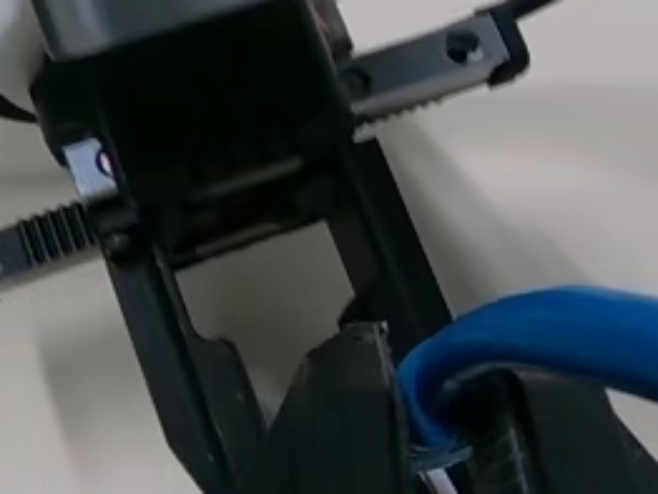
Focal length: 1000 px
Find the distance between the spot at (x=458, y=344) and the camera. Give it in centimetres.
around 7.4 centimetres
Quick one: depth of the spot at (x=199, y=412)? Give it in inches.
around 5.6 inches
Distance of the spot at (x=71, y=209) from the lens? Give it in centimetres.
around 16.5 centimetres
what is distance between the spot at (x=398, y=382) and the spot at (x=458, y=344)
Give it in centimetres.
around 0.9 centimetres
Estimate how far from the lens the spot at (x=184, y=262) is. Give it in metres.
around 0.169 metres
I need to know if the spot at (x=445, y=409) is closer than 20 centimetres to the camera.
yep
